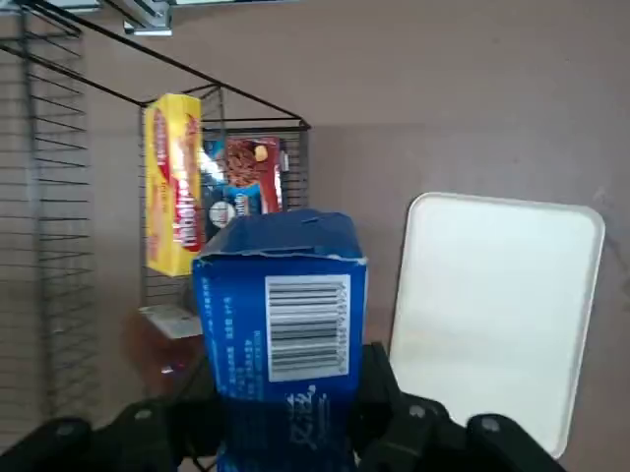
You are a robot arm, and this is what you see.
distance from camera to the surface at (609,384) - 54.0cm.
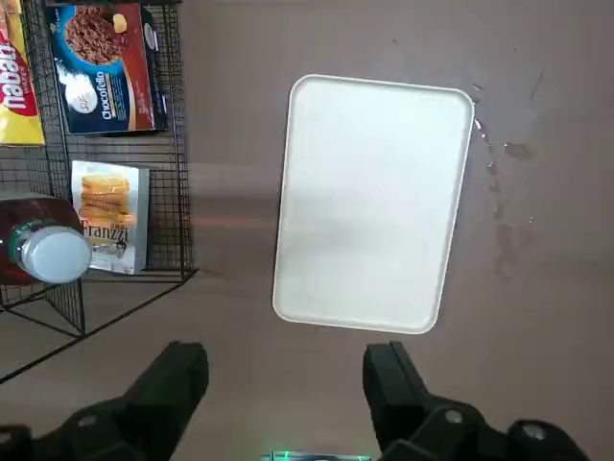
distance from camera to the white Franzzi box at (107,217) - 53.2cm.
